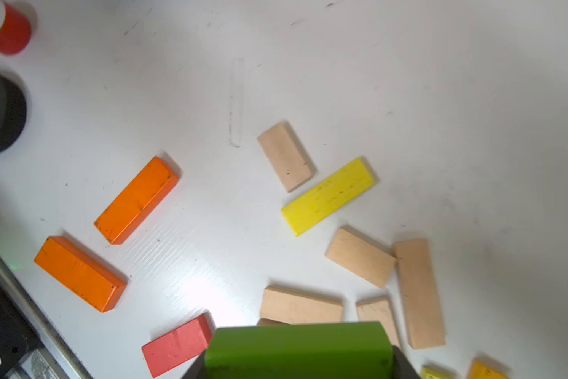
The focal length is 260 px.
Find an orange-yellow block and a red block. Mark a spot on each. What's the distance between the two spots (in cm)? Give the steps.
Orange-yellow block: at (132, 206), depth ~ 24.9 cm
Red block: at (185, 342), depth ~ 23.8 cm
Offset across the image ~ 13.2 cm
Depth offset = 24.9 - 23.8 = 1.1 cm
Distance = sqrt(offset across the image**2 + depth offset**2) = sqrt(13.2**2 + 1.1**2) = 13.2 cm
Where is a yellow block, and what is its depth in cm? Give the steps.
Pixel: (351, 180)
Opposite edges: (288, 223), (367, 169)
Size in pixels = sqrt((367 - 288)**2 + (223 - 169)**2) = 96 px
True size ~ 8.8 cm
Depth = focal length * true size / size in pixels = 260 * 8.8 / 96 = 23.8 cm
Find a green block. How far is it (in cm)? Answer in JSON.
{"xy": [307, 375], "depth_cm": 7.9}
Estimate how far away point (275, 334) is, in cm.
8.6
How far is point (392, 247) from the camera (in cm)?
24.7
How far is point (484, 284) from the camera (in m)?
0.242
